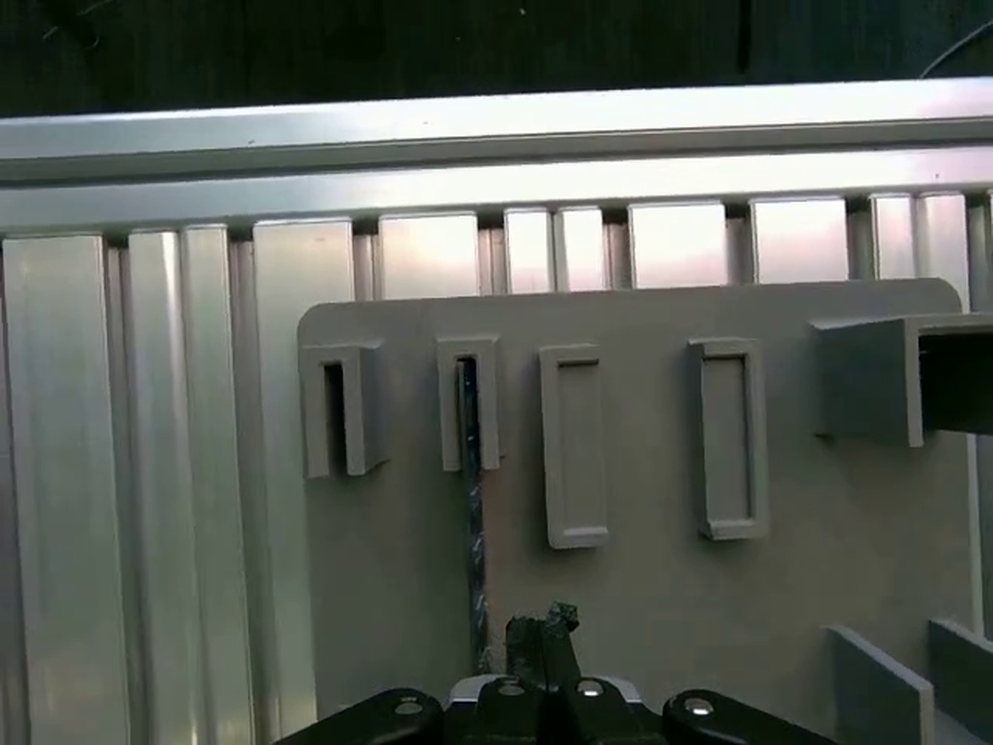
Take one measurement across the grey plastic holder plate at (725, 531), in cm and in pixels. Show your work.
Physical size ≈ 20.7 cm
Edges: (309, 529), (967, 501)
Size in the image = √((967 - 309)² + (529 - 501)²) = 659 px
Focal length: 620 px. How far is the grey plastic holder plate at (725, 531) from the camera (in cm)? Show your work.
Distance = focal length · physical size / size in the image = 620 · 20.7 / 659 = 19.5 cm
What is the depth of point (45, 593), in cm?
19.1
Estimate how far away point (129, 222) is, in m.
0.192
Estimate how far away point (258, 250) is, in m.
0.192
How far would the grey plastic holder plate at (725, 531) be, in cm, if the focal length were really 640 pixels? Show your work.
Distance = focal length · physical size / size in the image = 640 · 20.7 / 659 = 20.1 cm
